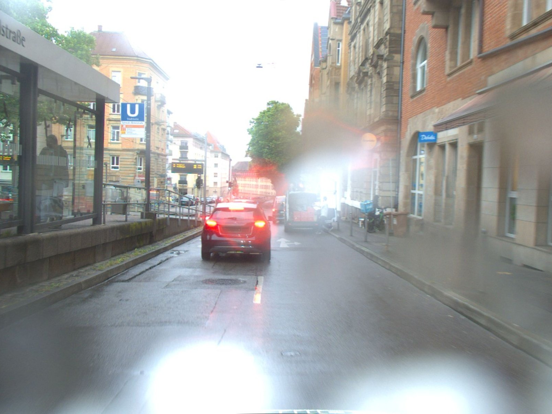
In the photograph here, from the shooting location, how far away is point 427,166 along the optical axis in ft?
65.7

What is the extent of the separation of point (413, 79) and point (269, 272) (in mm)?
12109

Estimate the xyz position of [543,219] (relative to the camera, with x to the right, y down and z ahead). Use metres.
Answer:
(5.29, 0.24, 10.99)

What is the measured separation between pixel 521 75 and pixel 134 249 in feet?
33.3

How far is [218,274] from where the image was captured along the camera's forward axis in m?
13.3

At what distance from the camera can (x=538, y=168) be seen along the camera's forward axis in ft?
36.2

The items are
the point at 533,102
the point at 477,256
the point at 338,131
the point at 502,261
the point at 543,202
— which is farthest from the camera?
the point at 338,131

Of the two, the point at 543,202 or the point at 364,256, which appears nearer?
the point at 543,202

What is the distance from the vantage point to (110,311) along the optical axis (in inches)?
317

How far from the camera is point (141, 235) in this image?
15.4 m

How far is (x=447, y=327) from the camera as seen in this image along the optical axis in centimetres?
721

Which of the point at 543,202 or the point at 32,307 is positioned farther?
the point at 543,202

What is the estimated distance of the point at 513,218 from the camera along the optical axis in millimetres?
12809

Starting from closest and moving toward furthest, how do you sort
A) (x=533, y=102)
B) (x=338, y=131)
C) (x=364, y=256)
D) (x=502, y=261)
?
(x=533, y=102)
(x=502, y=261)
(x=364, y=256)
(x=338, y=131)

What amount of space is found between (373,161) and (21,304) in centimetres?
2476

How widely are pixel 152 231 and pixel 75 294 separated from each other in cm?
763

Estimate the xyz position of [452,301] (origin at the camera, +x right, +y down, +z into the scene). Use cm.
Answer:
(263, 134, 828)

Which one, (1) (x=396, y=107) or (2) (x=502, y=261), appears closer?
(2) (x=502, y=261)

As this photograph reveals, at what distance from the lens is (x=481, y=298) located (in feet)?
26.4

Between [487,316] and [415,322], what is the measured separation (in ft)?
3.14

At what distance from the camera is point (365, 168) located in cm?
3104

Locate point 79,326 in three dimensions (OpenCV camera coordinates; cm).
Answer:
(-247, 143, 702)

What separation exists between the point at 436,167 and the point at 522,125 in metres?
6.19
